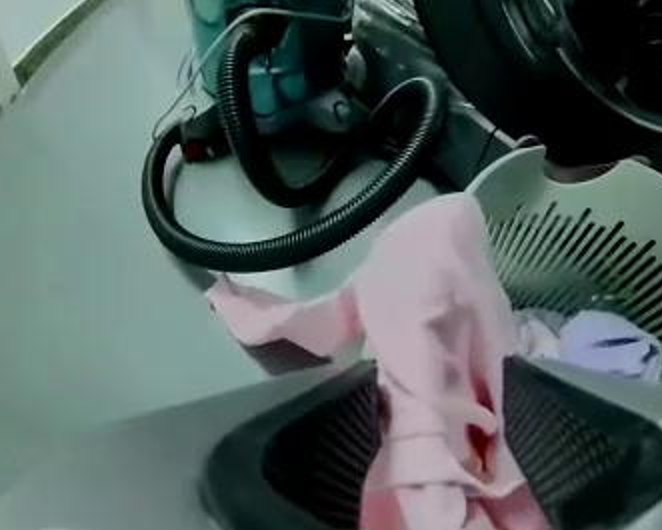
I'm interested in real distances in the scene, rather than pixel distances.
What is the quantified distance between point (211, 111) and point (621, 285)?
0.68 metres

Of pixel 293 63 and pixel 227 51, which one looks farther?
pixel 293 63

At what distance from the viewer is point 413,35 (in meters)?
0.40

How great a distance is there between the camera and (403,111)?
0.49 m

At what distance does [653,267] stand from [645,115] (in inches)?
6.73

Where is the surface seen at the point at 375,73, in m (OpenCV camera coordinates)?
(0.071, -0.400, 0.556)

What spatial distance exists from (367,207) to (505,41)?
0.683 ft

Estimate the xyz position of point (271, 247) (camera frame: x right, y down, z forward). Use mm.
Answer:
(-63, -18, 331)

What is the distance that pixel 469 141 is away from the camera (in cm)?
40.2

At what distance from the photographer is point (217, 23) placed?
0.39m

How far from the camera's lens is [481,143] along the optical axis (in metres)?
0.38

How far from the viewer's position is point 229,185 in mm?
532

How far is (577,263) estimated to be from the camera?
25.7 cm

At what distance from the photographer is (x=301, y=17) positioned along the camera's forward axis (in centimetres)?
39.1

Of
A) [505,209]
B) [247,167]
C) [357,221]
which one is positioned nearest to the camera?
[505,209]

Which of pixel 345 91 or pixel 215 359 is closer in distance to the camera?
pixel 215 359

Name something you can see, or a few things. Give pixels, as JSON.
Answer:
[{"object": "pink garment", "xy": [433, 267]}]

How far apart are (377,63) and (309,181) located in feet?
1.00
